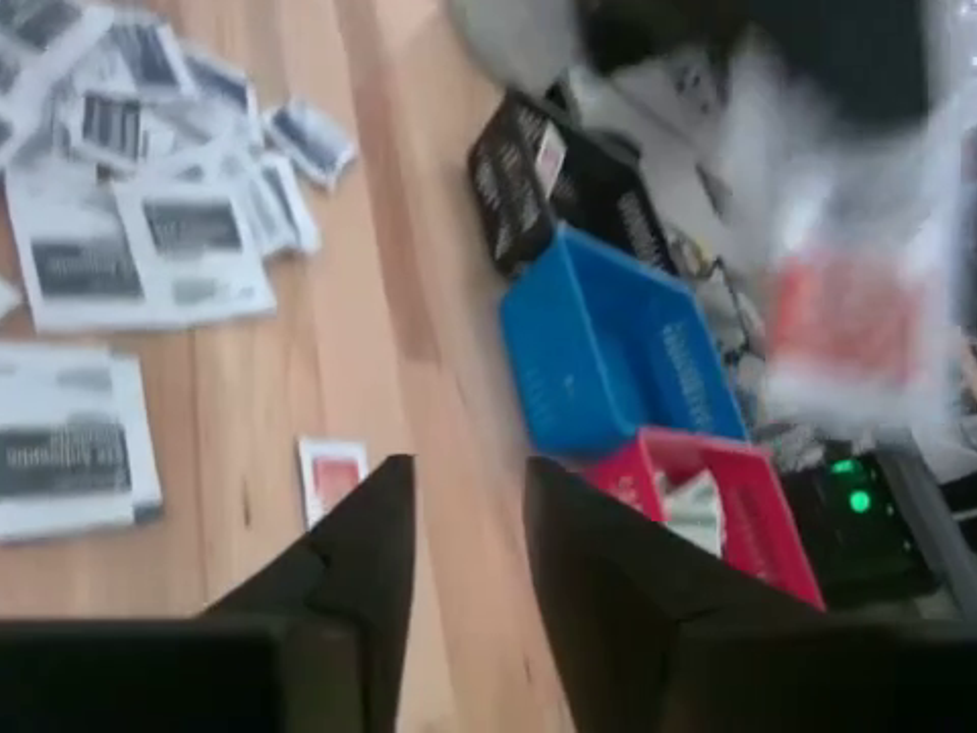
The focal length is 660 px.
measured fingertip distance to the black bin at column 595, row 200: 431 millimeters
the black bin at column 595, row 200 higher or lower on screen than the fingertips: higher
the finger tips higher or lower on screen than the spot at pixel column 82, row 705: higher
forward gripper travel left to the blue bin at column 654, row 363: 318 millimeters
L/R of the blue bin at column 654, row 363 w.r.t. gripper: right
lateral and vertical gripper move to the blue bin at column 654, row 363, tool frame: 153 millimeters right and 96 millimeters down
